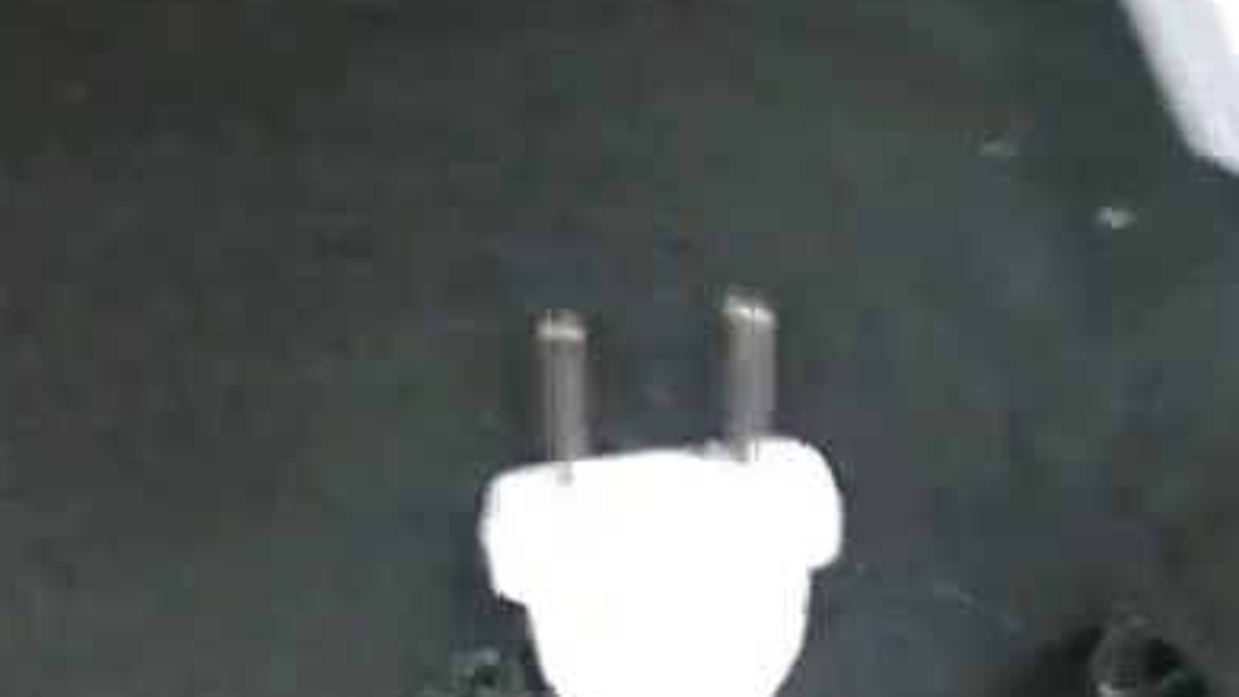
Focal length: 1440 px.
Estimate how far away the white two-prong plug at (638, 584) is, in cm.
11.2
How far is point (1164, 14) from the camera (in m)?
0.097
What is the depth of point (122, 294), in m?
0.102
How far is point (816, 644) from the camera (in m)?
0.119
